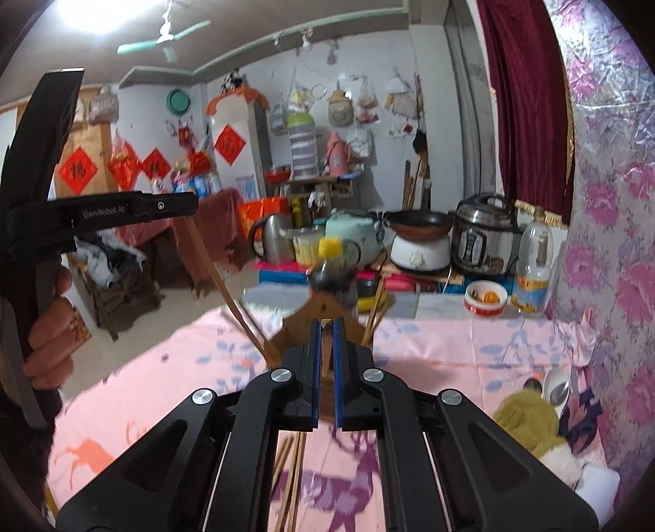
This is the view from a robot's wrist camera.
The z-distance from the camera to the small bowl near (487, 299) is 55.5 cm.
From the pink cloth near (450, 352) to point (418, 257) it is 41.6 cm.
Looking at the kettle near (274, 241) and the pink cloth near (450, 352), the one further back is the kettle.
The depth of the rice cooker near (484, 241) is 70.8 cm.
